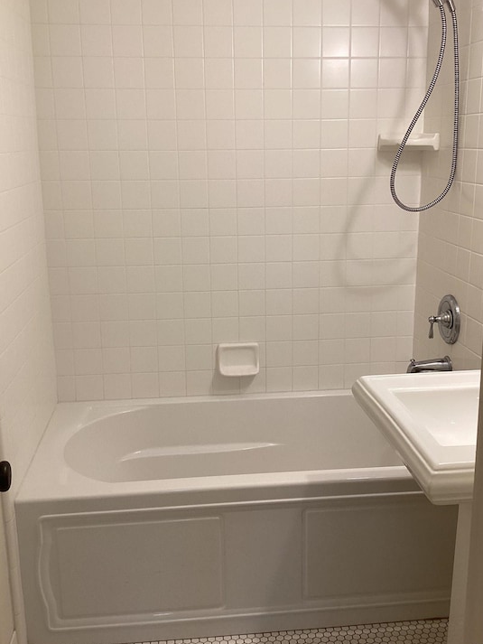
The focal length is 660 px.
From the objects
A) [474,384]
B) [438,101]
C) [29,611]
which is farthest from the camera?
[438,101]

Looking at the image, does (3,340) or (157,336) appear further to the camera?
(157,336)

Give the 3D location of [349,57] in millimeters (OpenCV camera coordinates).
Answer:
(423, -1034, 2543)

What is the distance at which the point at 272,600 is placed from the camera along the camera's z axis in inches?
84.1

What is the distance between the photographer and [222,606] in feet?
6.99

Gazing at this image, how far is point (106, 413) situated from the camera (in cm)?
271

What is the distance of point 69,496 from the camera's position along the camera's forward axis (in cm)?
202

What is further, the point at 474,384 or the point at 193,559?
the point at 193,559

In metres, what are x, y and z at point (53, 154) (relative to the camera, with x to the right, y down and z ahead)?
(-0.72, -0.64, 2.54)

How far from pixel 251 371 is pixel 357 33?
4.61 ft

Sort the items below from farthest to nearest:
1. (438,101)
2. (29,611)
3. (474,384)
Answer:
1. (438,101)
2. (29,611)
3. (474,384)

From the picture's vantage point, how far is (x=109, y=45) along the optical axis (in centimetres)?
245

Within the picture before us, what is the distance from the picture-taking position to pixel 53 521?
6.68 feet

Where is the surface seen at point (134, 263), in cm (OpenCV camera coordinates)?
(-43, -24, 266)

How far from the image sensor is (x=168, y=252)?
105 inches

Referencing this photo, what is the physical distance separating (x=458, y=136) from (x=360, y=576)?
4.99 feet

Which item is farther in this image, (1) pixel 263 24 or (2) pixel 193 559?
(1) pixel 263 24

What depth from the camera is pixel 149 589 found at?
210 centimetres

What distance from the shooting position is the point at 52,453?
7.61ft

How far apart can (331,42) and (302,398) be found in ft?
4.72

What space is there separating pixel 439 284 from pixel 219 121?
106 centimetres

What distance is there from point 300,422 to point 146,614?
3.38ft

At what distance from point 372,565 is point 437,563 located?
0.71 feet
